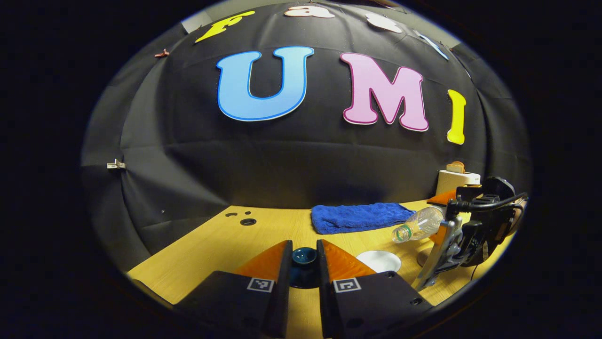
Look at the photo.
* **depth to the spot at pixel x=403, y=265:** 18 centimetres
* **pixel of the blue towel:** x=357, y=218
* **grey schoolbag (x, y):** no grey schoolbag in this image
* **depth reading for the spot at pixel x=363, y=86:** 36 centimetres
